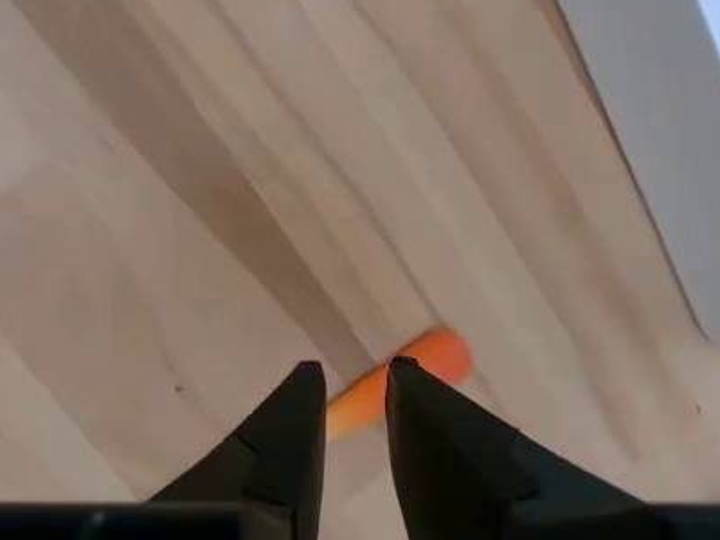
(1) Camera-to-orange handle near (436, 353) range, in cm? Just the number.
Solution: 21
(2) Estimate depth: the spot at pixel (350, 189). Answer in cm. Just the number.
Solution: 20
(3) Find the real distance, not the image one, between the orange handle near (436, 353) and the spot at pixel (242, 132). Answer in cm. Just the number.
Solution: 10
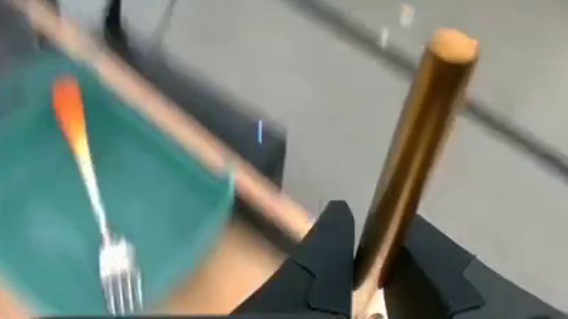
(4) Camera-to-orange-handled fork near (87, 188) range, in cm? Just the number.
Solution: 40
(5) Estimate depth: the spot at pixel (292, 169). Answer in cm. Just the number.
Solution: 139
(6) Find the real distance, not the image one, between the orange-handled fork near (87, 188) and the spot at pixel (321, 27). Answer in cm. Just the number.
Solution: 142
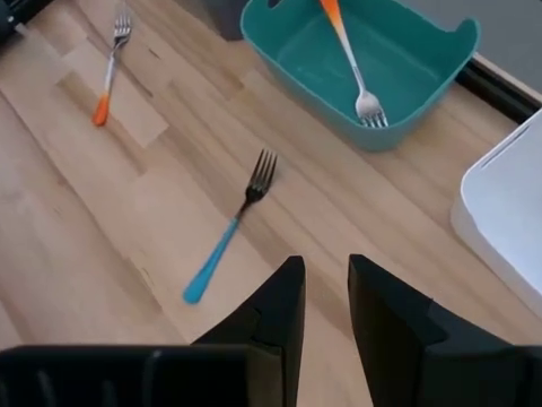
(7) Camera-to-white bin near (501, 215) range, in cm? Just the number.
Solution: 32
(8) Estimate depth: the orange-handled fork near (349, 57). Answer in cm. Just the number.
Solution: 39
(9) Find the real distance, not the image one, between the orange-handled fork near (349, 57) and the white bin near (501, 215). Answer in cm. Just the number.
Solution: 22
